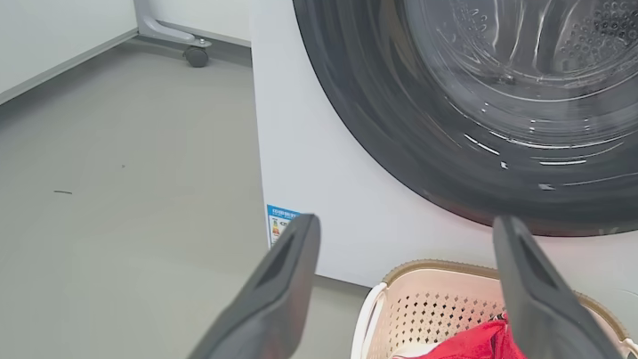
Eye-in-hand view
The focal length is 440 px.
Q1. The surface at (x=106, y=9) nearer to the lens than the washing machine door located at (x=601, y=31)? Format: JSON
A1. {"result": false}

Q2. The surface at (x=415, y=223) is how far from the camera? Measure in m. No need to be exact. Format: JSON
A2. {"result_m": 0.51}

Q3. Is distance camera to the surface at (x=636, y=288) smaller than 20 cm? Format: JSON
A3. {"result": false}

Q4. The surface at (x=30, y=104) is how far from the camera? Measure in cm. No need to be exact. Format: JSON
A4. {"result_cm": 107}

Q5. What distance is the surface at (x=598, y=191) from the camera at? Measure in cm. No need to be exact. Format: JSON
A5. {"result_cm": 37}

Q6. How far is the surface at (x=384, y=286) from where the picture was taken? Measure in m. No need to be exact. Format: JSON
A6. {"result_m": 0.44}

